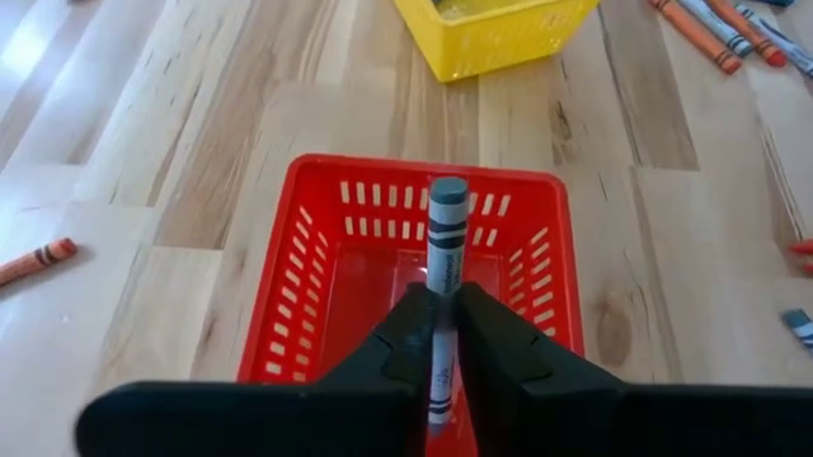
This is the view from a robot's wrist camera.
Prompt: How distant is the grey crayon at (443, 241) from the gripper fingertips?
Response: About 2.4 cm.

